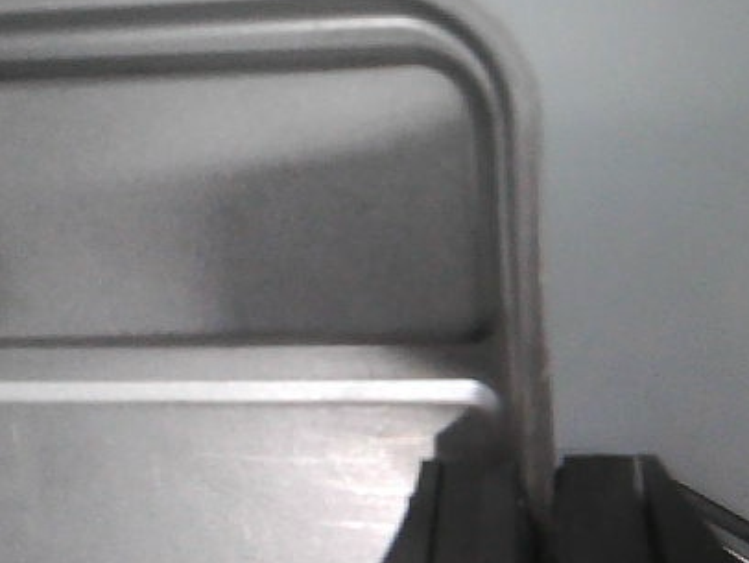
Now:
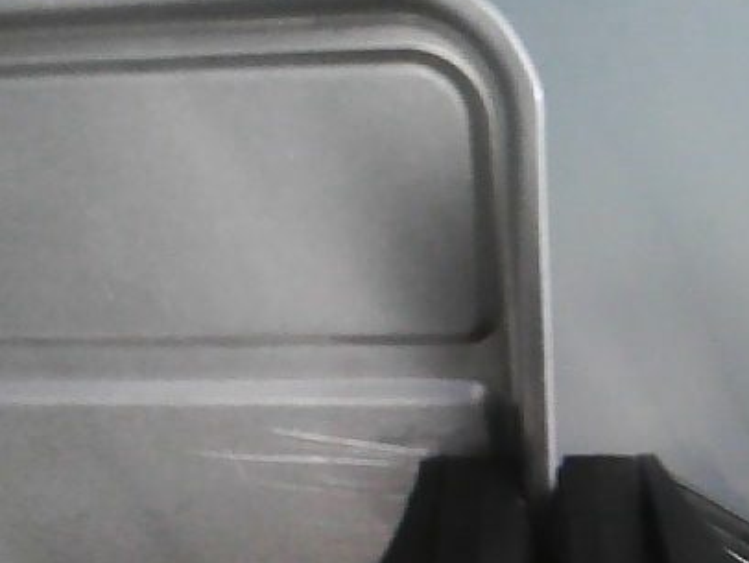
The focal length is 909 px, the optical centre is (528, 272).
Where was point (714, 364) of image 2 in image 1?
[715, 364]
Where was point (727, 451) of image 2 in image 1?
[728, 450]
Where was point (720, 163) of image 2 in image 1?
[721, 163]
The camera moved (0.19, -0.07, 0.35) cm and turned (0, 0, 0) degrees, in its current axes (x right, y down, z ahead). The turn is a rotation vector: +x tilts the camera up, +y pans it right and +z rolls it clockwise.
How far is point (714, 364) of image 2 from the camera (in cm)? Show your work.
In image 1: (715, 364)
Lens distortion: small
Without the rotation = (715, 364) rotated by (0, 0, 0) degrees = (715, 364)
Parallax in x = 715 - 714 = 1 px, too small to triangulate
Depth ~ 95.9 cm
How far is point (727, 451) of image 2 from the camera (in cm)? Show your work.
In image 1: (728, 450)
Lens distortion: small
Without the rotation = (728, 450) rotated by (0, 0, 0) degrees = (728, 450)
Parallax in x = 728 - 727 = 1 px, too small to triangulate
Depth ~ 96.9 cm
